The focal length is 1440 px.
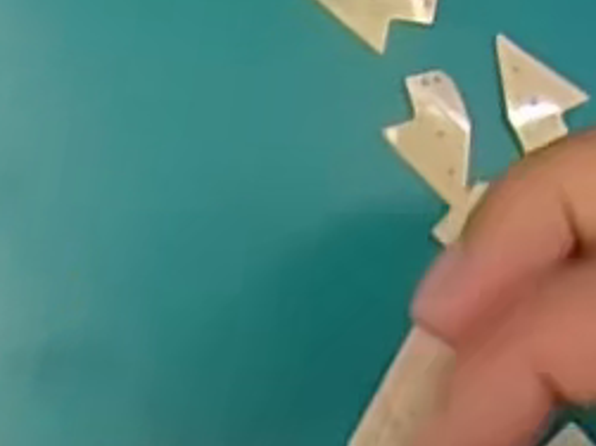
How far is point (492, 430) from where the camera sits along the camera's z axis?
169 mm

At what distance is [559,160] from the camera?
7.52 inches

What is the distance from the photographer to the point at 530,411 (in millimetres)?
169

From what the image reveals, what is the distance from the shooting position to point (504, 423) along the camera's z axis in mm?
169

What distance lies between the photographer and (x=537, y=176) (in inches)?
7.51

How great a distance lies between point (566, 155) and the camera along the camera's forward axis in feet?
0.626

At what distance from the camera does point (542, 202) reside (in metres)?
0.190

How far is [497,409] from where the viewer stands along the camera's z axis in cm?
16.8

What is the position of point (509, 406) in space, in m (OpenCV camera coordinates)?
(0.024, 0.021, 0.169)

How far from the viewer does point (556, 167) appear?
191 mm
